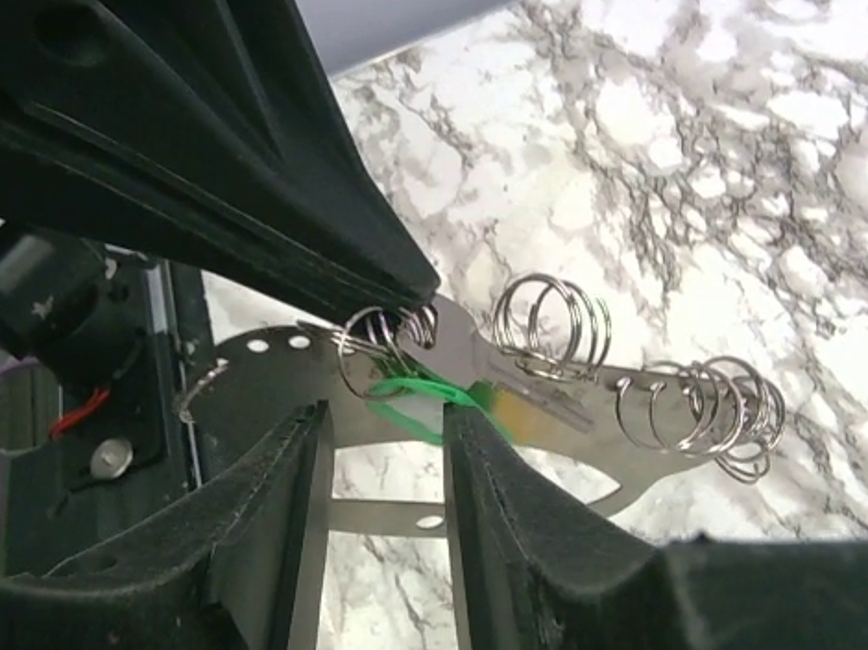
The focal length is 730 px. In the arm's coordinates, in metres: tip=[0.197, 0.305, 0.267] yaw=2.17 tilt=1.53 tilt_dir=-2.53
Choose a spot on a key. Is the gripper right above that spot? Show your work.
Key: pixel (464, 359)
Where the gripper would land: (385, 423)
Offset right in the picture: about 0.018 m
Offset up in the picture: about 0.011 m
Picture right, in the arm's axes = (cos(yaw), sin(yaw)) = (cos(2.17), sin(2.17)) = (-0.564, 0.826)
Picture up, in the arm's axes = (-sin(yaw), cos(yaw)) = (-0.826, -0.564)
Move = offset right * picture right + offset up * picture up = 0.018 * (-0.564, 0.826) + 0.011 * (-0.826, -0.564) = (-0.019, 0.009) m
New position = tip + move = (0.197, 0.305) + (-0.019, 0.009) = (0.178, 0.314) m
Length of the move = sqrt((-0.019)^2 + 0.009^2) = 0.021 m
Lined up (within 0.02 m)? 0.021 >= 0.02, so no
